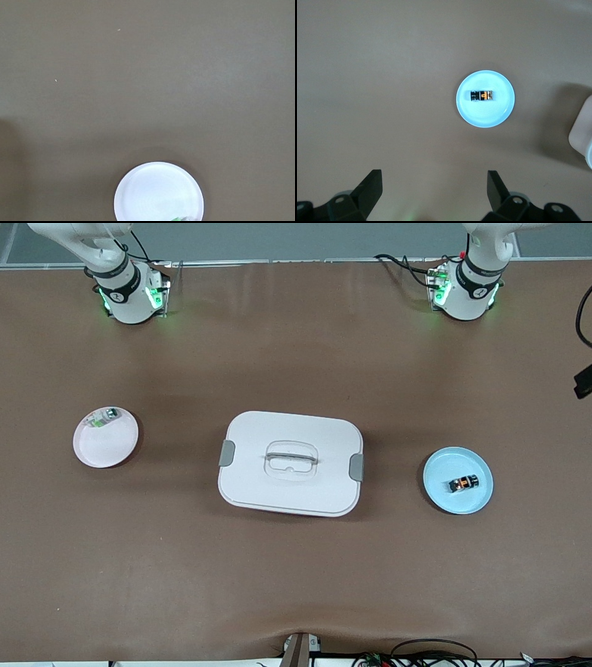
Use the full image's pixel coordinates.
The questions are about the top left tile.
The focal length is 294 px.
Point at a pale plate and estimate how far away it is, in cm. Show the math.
Location: (150, 194)
Edges: (113, 205), (203, 205)
Size in the image = 203 - 113 = 90 px
Real size: about 18.6 cm
Distance from the camera = focal length * real size / size in the image = 294 * 18.6 / 90 = 60.8 cm
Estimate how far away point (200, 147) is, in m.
0.60
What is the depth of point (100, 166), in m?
0.62
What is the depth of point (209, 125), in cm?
59.6
